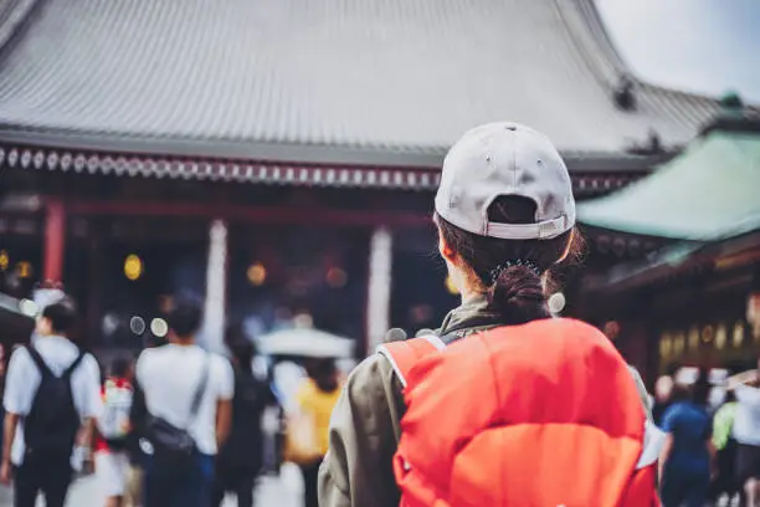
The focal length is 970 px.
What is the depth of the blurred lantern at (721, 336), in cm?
806.6
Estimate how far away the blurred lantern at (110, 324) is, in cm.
1359.0
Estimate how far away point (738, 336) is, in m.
7.758
